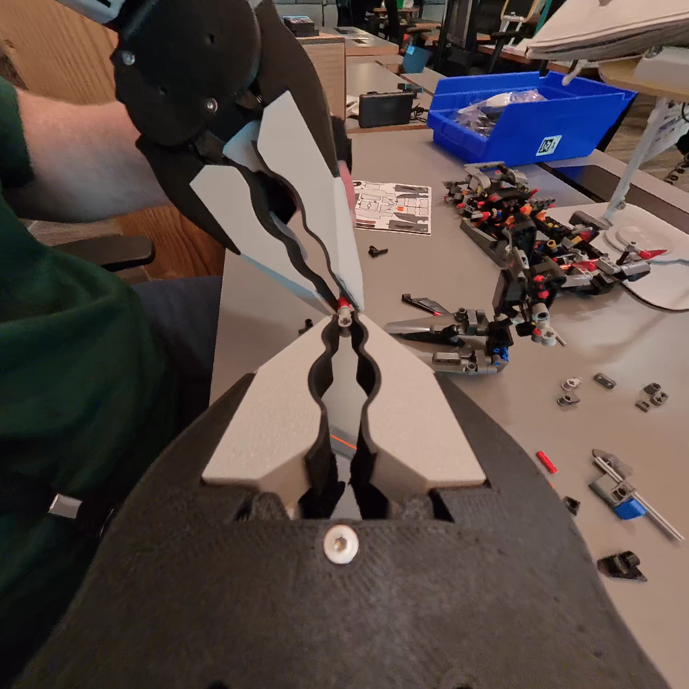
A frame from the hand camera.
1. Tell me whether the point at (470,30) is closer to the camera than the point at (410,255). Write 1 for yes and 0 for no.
0
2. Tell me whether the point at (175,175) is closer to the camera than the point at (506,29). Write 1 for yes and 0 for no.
1
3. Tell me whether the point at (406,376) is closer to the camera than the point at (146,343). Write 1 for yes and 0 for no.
1
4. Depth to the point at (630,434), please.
22.5cm
